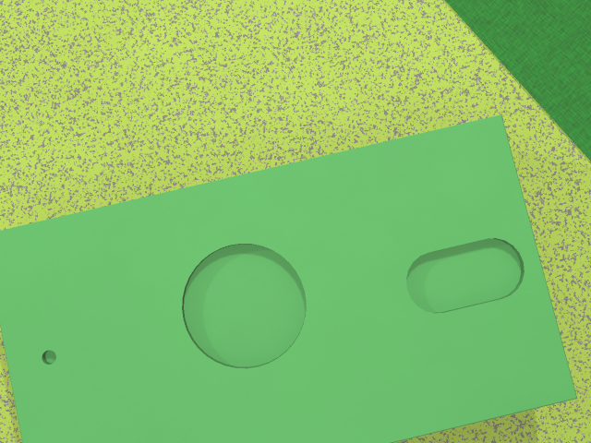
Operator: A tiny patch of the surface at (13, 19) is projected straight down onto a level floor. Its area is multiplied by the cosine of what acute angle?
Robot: Roughly 0 deg.
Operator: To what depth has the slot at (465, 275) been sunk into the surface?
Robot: Roughly 0.3 cm.
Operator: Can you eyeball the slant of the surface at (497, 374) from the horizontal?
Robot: Roughly 0 deg.
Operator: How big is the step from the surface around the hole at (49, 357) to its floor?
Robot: Roughly 0.3 cm.
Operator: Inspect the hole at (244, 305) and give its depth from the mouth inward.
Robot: Roughly 0.4 cm.
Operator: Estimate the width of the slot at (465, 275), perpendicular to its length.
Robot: Roughly 2.5 cm.
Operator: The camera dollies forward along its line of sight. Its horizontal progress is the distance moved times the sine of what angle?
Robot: Roughly 5 deg.
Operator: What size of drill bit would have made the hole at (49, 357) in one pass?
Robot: Roughly 0.6 cm.
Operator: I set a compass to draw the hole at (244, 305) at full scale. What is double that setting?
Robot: Roughly 5.0 cm.
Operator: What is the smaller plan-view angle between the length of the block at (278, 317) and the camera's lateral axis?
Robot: Roughly 13 deg.
